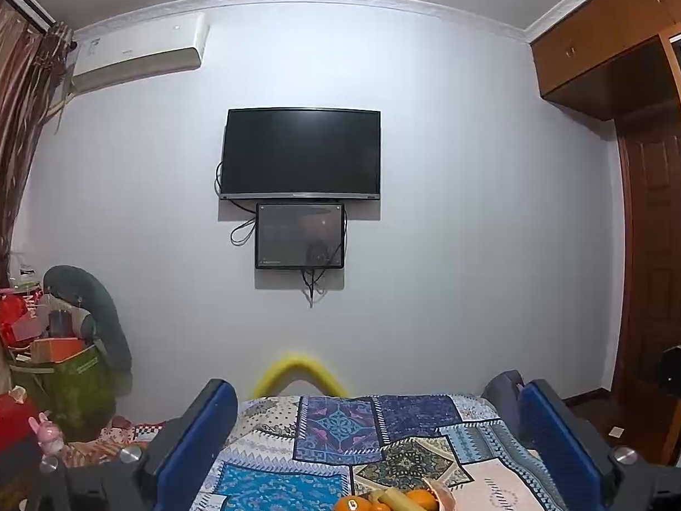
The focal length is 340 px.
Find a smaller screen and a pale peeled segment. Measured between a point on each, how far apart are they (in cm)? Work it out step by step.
Smaller screen: at (300, 236), depth ≈ 143.4 cm
Pale peeled segment: at (443, 499), depth ≈ 46.8 cm
Difference in the image plane ≈ 71.1 cm
Depth difference = 143.4 - 46.8 = 96.6 cm
Straight-line distance = sqrt(difference in the image plane^2 + depth difference^2) = sqrt(71.1^2 + 96.6^2) = 119.9 cm
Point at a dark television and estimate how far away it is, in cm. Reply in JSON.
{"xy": [301, 155], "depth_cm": 140.5}
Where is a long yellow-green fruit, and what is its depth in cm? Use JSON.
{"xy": [411, 510], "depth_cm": 43.8}
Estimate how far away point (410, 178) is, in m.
1.590
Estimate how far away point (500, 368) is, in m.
1.789
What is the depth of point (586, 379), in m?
1.986
